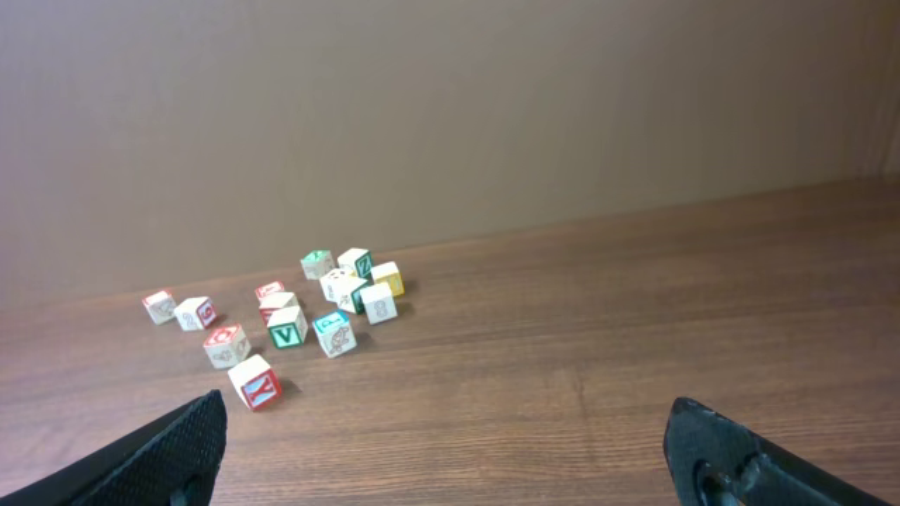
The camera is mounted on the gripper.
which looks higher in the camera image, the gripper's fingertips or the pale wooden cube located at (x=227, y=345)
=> the pale wooden cube located at (x=227, y=345)
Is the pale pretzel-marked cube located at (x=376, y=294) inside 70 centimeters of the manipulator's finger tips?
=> yes
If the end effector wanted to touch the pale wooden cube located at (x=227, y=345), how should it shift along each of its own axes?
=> 21.8 centimeters to the left, then 19.9 centimeters down, then 29.7 centimeters forward
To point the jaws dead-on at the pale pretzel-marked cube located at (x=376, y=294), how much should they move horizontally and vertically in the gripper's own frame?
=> 7.5 centimeters to the left, then 16.7 centimeters down
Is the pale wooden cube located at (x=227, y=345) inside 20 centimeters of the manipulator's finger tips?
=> no
